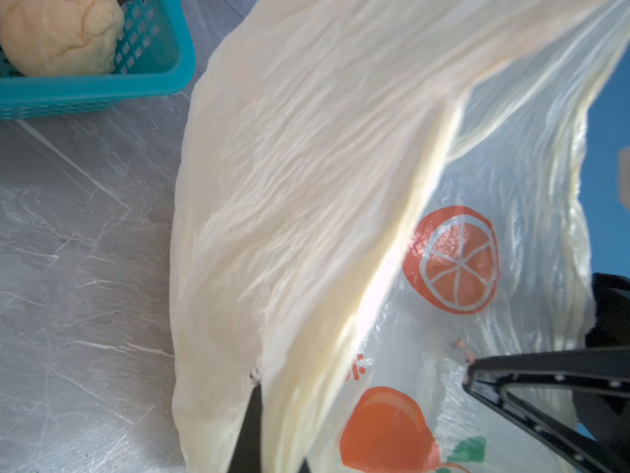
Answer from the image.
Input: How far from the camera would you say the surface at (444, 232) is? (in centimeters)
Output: About 16.8 cm
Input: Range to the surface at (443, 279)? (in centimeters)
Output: About 17.2 cm
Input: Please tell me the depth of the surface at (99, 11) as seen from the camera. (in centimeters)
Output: About 18.8 cm
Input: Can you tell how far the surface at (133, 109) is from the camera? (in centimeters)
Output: About 26.4 cm
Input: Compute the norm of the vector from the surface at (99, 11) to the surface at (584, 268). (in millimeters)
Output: About 334 mm
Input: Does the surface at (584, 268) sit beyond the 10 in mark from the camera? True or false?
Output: False
